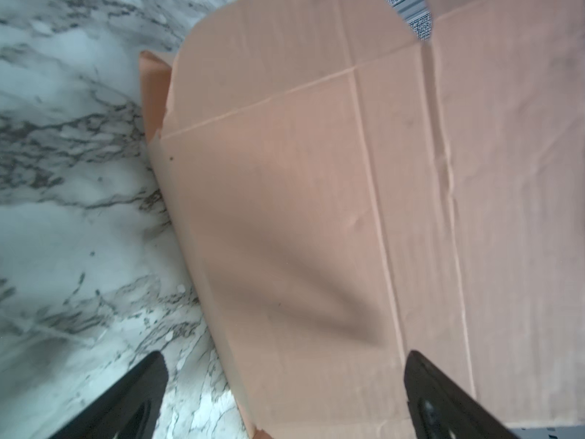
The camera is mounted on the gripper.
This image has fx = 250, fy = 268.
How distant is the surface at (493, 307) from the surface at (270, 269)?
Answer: approximately 0.095 m
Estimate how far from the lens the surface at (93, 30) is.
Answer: approximately 0.114 m
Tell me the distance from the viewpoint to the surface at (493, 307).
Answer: approximately 0.104 m
